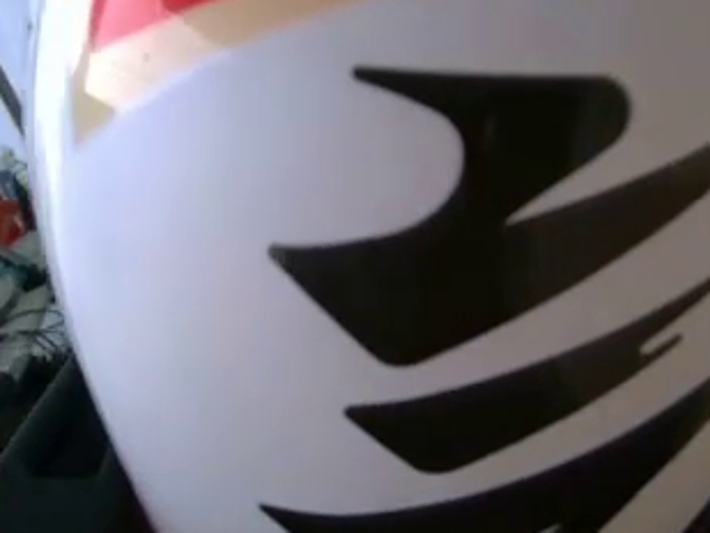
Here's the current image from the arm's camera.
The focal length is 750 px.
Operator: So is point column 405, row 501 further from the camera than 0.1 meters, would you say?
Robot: no
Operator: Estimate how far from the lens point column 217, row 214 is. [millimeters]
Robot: 55 millimeters
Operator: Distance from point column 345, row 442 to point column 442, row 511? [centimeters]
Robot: 1.1 centimeters
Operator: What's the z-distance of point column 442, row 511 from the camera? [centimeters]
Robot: 6.5 centimeters
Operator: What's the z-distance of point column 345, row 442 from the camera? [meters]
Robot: 0.062 meters
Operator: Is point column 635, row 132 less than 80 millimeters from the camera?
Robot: yes
